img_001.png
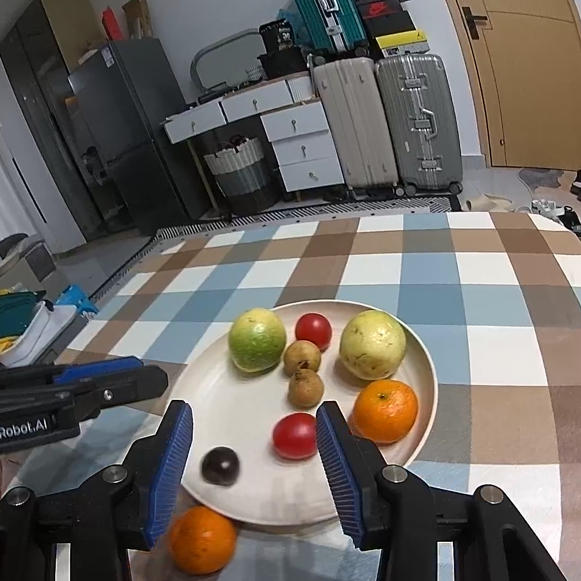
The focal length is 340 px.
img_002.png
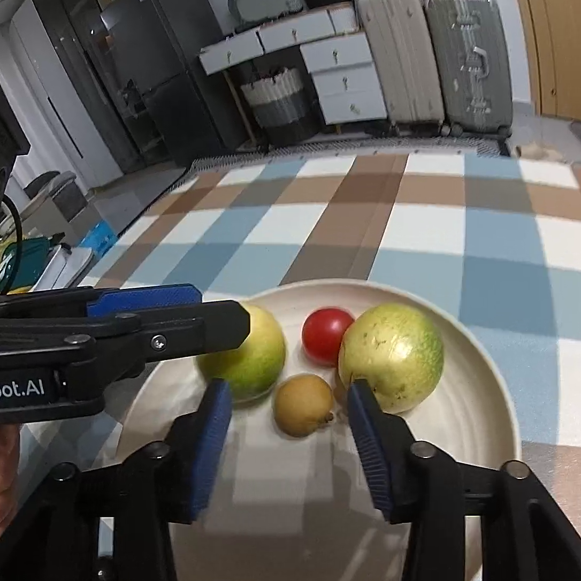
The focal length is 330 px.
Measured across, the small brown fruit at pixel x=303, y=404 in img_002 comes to 3.0 centimeters.
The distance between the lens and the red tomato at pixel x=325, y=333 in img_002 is 16.4 centimeters.
